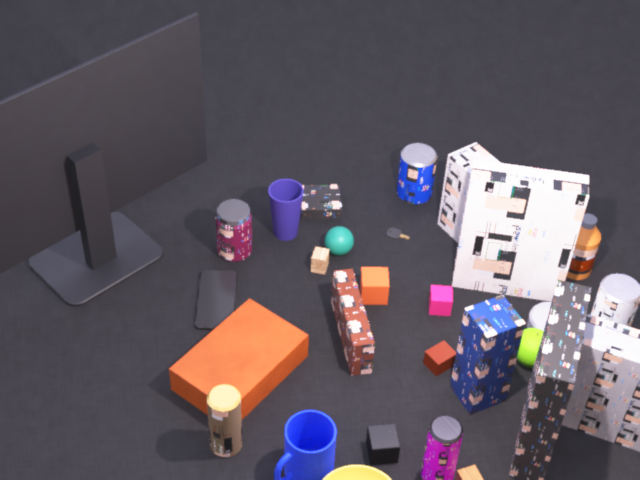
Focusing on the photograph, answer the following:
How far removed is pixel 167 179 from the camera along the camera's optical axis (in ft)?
6.779

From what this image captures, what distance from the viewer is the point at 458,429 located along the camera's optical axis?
64.16 inches

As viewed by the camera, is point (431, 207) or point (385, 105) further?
point (385, 105)

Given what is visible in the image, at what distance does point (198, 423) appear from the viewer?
178.4cm

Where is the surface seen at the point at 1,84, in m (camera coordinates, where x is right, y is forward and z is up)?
(-0.738, 2.441, 0.360)

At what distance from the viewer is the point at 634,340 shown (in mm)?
1667

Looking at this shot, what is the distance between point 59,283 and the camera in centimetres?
198.9

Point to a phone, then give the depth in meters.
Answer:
(215,298), 1.977 meters

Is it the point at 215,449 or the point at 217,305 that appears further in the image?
the point at 217,305

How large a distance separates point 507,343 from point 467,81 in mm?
968

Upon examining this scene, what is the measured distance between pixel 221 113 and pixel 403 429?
0.930 m

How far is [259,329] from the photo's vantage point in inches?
73.19

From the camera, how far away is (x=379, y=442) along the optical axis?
171.2cm

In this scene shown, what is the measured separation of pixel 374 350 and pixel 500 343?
28.7 cm

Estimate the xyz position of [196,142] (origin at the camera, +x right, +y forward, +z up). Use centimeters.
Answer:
(-24.2, 206.8, 19.1)

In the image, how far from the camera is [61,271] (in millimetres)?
2011

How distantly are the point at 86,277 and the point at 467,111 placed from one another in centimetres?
96.2
